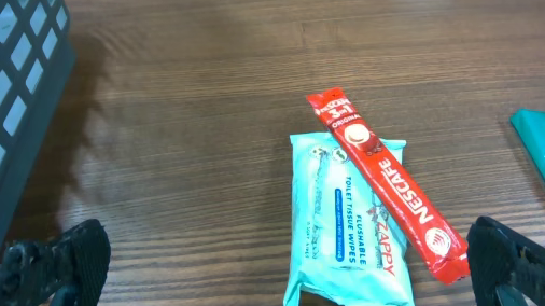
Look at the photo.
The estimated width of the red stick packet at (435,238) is 25 millimeters.
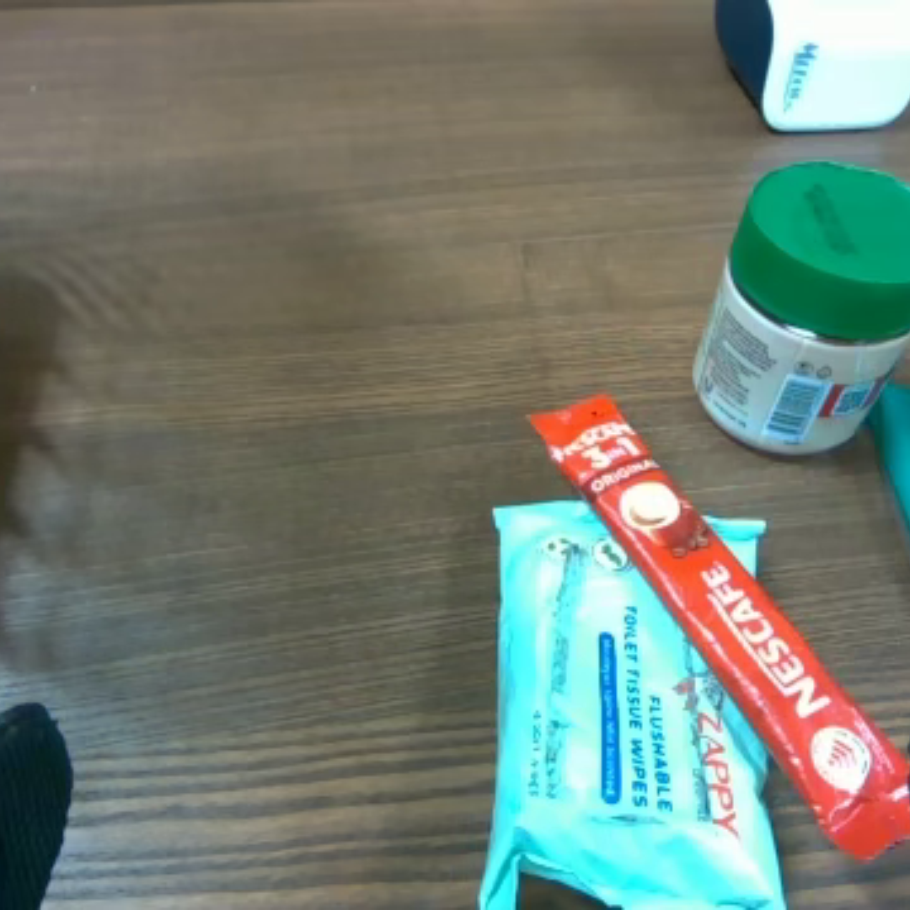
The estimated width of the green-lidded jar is 62 millimeters.
